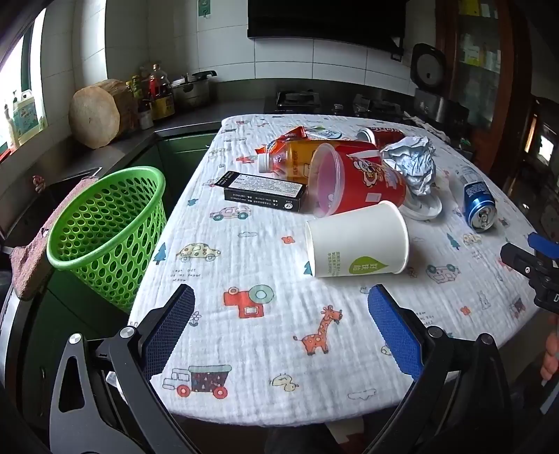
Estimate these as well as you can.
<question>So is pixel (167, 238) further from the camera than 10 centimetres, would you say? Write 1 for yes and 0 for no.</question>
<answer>1</answer>
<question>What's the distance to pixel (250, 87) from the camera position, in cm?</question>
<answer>103.7</answer>
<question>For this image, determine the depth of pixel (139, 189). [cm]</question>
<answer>38.4</answer>
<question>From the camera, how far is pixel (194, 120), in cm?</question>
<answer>74.5</answer>
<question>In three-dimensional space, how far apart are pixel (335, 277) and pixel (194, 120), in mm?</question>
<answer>829</answer>
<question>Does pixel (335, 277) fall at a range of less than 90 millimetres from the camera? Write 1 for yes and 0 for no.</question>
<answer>0</answer>
